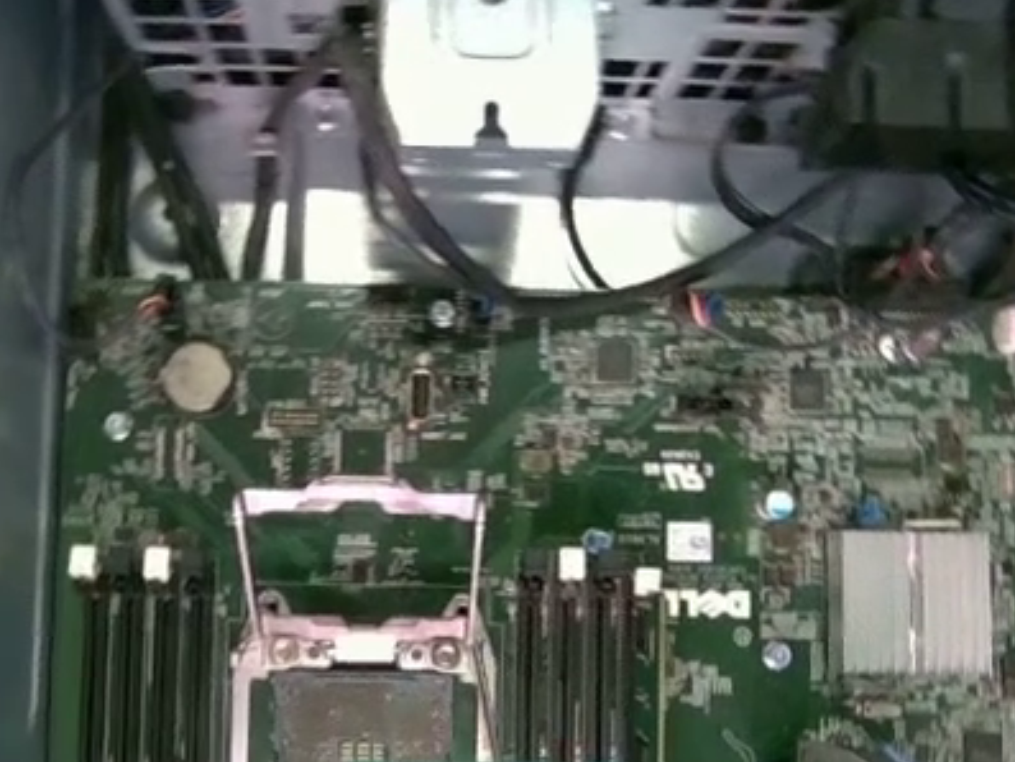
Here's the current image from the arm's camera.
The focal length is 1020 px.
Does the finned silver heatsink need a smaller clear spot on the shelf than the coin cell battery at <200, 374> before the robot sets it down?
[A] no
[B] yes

[A]

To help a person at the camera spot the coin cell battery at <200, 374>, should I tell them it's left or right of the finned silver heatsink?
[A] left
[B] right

[A]

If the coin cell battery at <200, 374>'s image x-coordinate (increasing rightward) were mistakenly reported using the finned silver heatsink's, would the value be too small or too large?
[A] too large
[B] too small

[A]

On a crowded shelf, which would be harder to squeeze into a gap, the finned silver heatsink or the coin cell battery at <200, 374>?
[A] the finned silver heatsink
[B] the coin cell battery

[A]

